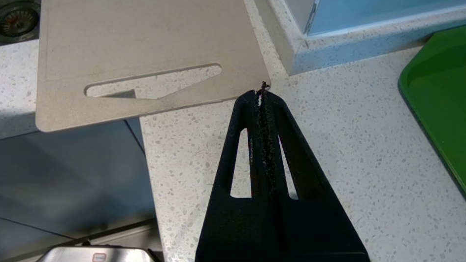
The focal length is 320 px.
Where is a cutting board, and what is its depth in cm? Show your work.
Pixel: (145, 18)
Edge pixels: (40, 32), (253, 32)
Span in pixels = 253 - 40 = 213 px
Actual span ≈ 25.7 cm
Distance = focal length × actual span / span in pixels = 320 × 25.7 / 213 = 38.6 cm
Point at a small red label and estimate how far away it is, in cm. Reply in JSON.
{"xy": [99, 257], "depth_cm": 84.1}
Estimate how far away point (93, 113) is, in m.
0.33
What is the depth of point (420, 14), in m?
0.35
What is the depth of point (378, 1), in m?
0.31
